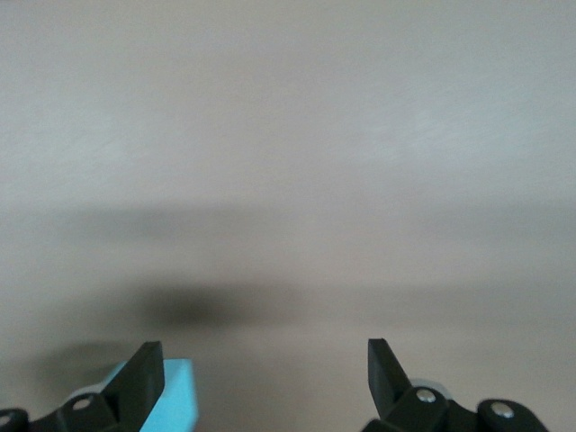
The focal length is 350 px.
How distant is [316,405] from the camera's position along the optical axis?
319 mm

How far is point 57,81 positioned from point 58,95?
12 millimetres

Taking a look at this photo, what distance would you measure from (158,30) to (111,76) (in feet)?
0.180

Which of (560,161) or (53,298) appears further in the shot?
(53,298)

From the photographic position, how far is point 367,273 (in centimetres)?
30.2

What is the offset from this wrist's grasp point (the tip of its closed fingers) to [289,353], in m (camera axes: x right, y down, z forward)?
(0.010, 0.063, 0.150)

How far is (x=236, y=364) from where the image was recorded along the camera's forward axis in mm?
317

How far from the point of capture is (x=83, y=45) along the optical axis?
28.4 cm

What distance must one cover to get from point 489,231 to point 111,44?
1.153 feet

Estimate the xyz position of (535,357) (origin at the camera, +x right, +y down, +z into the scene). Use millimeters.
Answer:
(219, 125, 307)

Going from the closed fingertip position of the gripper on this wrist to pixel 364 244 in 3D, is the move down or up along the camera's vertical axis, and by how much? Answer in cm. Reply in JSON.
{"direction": "up", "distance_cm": 3.7}

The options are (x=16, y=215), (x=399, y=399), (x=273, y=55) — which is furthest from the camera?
(x=16, y=215)

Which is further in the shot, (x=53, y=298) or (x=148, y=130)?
(x=53, y=298)

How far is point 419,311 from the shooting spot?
305 millimetres

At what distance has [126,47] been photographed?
283 mm

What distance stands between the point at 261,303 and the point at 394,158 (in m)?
0.169

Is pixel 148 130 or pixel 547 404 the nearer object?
pixel 148 130

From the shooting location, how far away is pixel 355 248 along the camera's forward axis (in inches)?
11.79

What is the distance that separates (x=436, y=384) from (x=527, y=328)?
94 millimetres

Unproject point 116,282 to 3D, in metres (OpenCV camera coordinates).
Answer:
(-0.155, 0.058, 0.309)

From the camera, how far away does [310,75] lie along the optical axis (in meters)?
0.281

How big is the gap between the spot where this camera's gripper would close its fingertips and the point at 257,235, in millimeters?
145

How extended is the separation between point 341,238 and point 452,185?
10.2 cm

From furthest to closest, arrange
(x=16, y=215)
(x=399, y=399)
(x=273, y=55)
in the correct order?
(x=16, y=215) → (x=273, y=55) → (x=399, y=399)

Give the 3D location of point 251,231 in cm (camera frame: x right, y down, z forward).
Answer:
(-3.3, 1.2, 30.0)

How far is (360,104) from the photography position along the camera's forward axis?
11.15 inches

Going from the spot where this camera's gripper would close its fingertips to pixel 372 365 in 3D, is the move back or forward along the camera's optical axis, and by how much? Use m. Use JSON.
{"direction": "back", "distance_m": 0.022}
